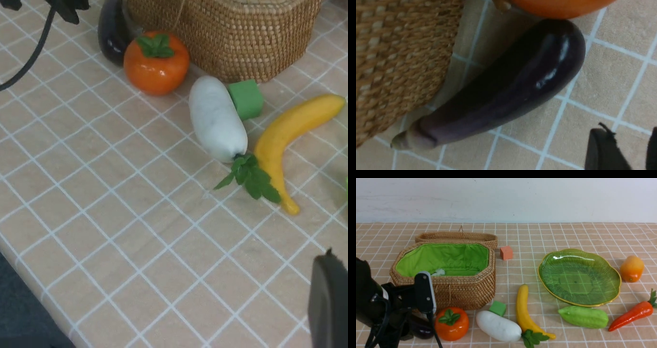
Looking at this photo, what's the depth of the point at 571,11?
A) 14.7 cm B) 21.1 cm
A
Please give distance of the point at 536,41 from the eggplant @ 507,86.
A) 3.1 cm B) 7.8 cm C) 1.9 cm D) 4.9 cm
A
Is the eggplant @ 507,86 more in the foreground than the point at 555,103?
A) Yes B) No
A
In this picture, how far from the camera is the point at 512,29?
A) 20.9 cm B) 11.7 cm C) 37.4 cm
A
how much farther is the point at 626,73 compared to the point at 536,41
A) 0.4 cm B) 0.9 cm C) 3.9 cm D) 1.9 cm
C
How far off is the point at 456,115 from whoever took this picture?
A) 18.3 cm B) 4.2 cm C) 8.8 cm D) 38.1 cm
A
